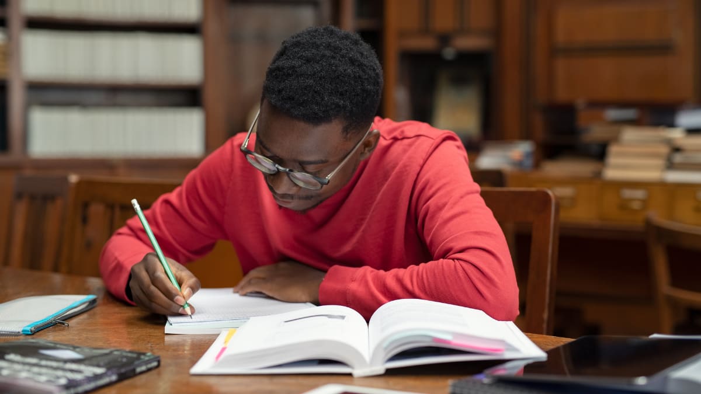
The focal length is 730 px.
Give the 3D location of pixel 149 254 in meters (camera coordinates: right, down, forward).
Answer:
(-0.33, 0.09, 1.21)

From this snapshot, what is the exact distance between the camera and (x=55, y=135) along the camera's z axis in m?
3.95

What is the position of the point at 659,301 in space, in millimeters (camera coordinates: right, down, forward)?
(892, 302, 2111)

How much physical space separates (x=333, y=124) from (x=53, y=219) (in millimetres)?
1098

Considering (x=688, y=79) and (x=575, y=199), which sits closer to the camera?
(x=575, y=199)

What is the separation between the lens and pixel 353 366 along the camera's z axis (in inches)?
33.0

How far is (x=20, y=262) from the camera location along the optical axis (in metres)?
1.99

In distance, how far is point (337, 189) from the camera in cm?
128

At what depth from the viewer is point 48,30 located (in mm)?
4039

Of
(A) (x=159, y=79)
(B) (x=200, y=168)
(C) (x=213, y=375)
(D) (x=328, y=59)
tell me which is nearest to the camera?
(C) (x=213, y=375)

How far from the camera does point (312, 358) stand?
33.9 inches

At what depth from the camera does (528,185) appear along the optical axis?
3.04 m

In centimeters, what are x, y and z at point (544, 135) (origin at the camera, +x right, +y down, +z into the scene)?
(89, -28, 335)

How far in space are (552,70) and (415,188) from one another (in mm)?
2607

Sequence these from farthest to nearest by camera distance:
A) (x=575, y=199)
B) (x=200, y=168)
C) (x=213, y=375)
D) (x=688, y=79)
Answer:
(x=688, y=79)
(x=575, y=199)
(x=200, y=168)
(x=213, y=375)

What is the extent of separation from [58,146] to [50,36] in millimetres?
587

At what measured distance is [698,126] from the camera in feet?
9.64

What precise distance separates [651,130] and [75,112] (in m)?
2.90

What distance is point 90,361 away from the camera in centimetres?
82

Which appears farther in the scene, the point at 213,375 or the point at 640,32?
the point at 640,32

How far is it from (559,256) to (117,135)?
96.0 inches

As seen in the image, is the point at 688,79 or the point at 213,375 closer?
the point at 213,375

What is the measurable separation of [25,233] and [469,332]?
61.3 inches
